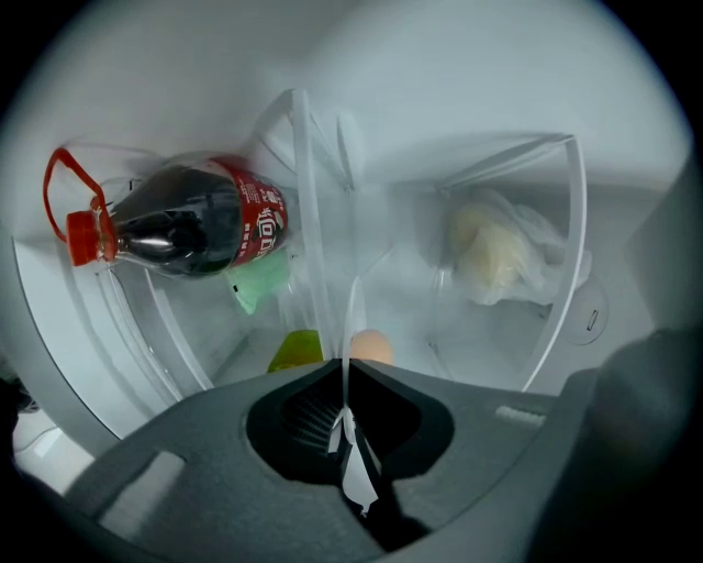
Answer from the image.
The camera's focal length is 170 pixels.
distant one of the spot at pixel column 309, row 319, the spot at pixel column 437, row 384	The spot at pixel column 309, row 319.
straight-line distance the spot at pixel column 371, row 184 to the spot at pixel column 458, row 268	9.3 inches.
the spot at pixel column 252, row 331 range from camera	15.9 inches.
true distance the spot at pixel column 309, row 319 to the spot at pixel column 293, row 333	2.1 inches.
